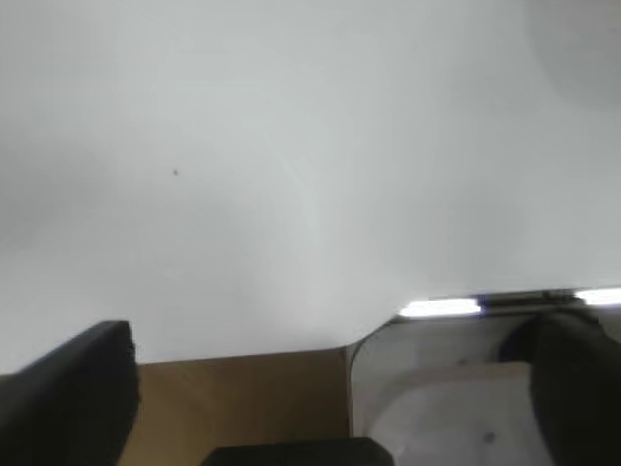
<question>What's the 3D distance the spot at pixel [74, 15] to the spot at pixel [416, 374]?</question>
<answer>Approx. 24.0cm.</answer>
<question>Find the distance between the spot at pixel [74, 15] and the camera.</question>
<answer>Approx. 29.7cm.</answer>
<question>What's the depth to the spot at pixel [309, 161]?</question>
<answer>Approx. 30.7cm.</answer>
<question>What distance separates the spot at pixel [615, 54] from the spot at pixel [142, 153]?</question>
<answer>Approx. 24.4cm.</answer>
<question>Which has more distance from the camera: the spot at pixel [586, 424] or the spot at pixel [427, 257]?</question>
<answer>The spot at pixel [427, 257].</answer>
<question>Tell me if the spot at pixel [615, 54] is nearer to the camera than 40cm. Answer yes or no.</question>
<answer>Yes.</answer>
<question>How far does the camera sit from the spot at pixel [416, 374]?</question>
<answer>Approx. 30.6cm.</answer>
<question>From the camera, how far is the spot at pixel [142, 153]?</question>
<answer>Approx. 30.5cm.</answer>
